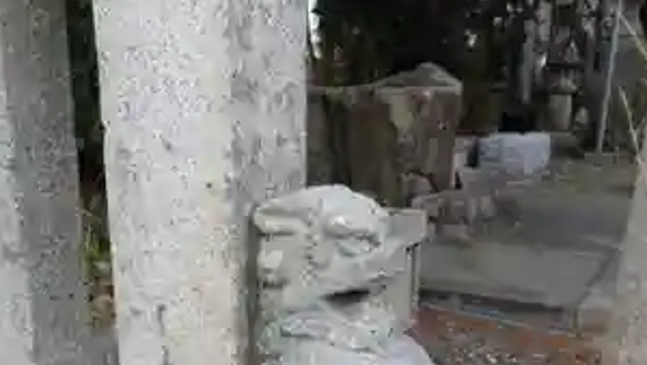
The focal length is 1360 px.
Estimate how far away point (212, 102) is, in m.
1.745
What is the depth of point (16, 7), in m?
1.870
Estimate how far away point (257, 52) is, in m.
1.782
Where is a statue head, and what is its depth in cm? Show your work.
Pixel: (324, 247)
Edge pixels: (259, 258), (400, 238)
Size in pixels = sqrt((400 - 259)**2 + (258 - 238)**2) = 142 px
Physical size ~ 18.6 cm
Depth = focal length * physical size / size in pixels = 1360 * 18.6 / 142 = 178.1 cm
